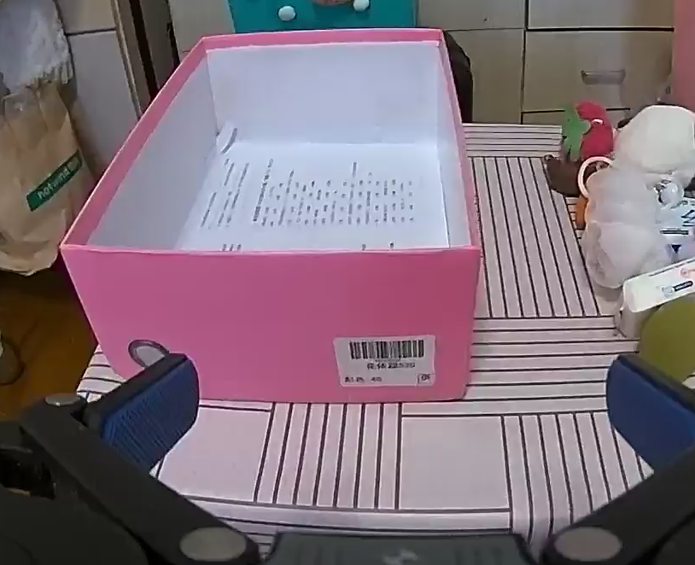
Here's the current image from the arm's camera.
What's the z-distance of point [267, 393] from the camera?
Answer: Approximately 352mm.
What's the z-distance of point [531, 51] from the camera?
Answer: Approximately 1196mm.
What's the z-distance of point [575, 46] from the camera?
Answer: Approximately 1183mm.
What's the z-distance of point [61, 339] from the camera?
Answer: Approximately 1349mm.
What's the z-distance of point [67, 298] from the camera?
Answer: Approximately 1443mm.
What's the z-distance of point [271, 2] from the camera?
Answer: Approximately 952mm.
